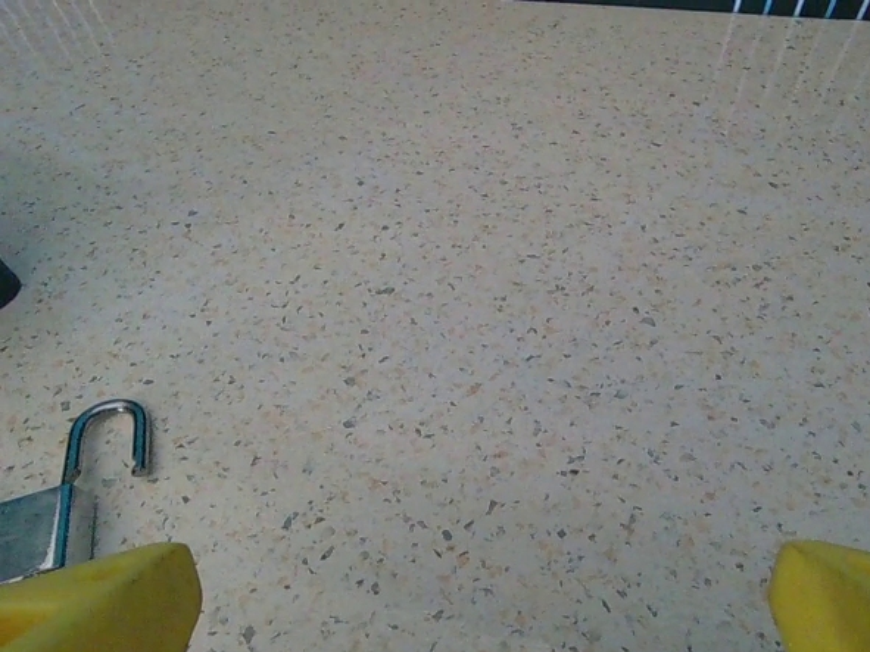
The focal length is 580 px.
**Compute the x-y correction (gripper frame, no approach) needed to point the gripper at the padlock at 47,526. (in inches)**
You'd move 4.8 inches left and 1.6 inches down.

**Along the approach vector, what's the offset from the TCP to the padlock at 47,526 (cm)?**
Roughly 5.5 centimeters ahead of the tips.

